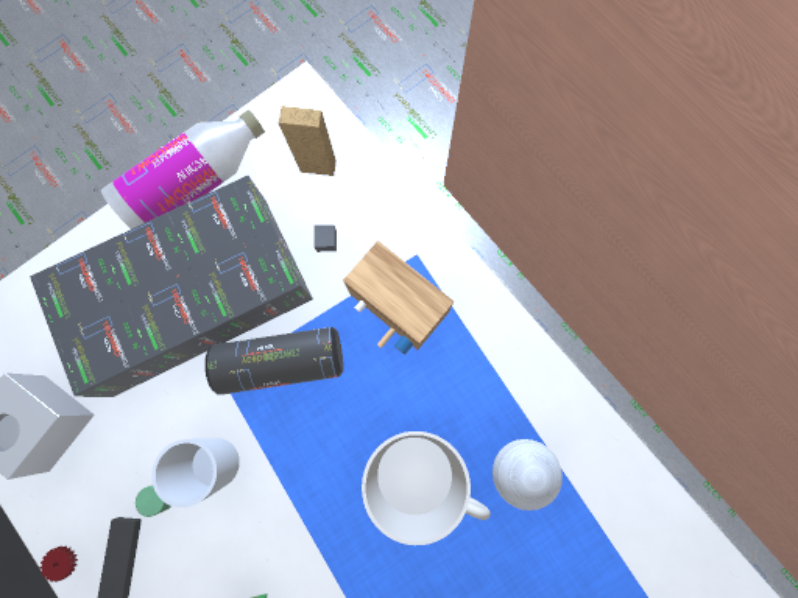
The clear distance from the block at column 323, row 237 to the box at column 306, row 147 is 7 cm.
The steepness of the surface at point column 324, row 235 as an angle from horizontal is 1°.
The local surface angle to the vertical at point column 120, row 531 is 90°.
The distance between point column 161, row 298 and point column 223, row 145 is 18 cm.
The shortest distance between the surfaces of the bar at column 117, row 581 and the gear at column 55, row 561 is 3 cm.
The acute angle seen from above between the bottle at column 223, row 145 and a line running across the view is 38°.
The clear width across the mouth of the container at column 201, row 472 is 5 cm.
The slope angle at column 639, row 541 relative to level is 0°.
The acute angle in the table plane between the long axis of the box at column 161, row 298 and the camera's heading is 67°.
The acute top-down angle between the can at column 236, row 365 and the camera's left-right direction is 9°.
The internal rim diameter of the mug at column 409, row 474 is 9 cm.
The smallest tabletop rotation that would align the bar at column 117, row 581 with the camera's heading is 9°.
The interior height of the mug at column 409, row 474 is 8 cm.
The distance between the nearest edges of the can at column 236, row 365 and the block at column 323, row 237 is 9 cm.
